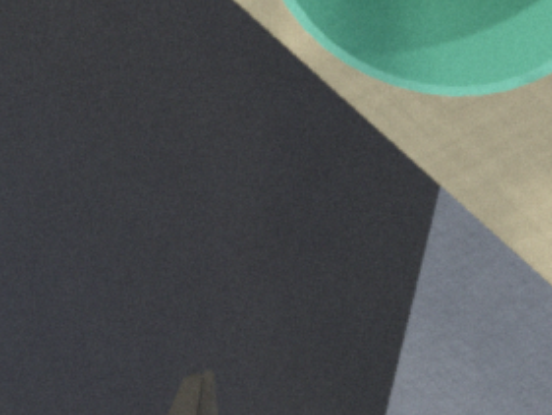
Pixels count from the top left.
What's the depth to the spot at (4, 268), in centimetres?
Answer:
63.7 centimetres.
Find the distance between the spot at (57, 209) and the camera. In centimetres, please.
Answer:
67.5 centimetres.
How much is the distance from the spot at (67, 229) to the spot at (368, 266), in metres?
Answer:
0.269 metres.
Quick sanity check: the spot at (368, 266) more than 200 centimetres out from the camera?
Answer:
Nope.
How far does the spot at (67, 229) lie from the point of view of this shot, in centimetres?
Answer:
67.5 centimetres.
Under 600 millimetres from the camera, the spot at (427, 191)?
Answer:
Nope.
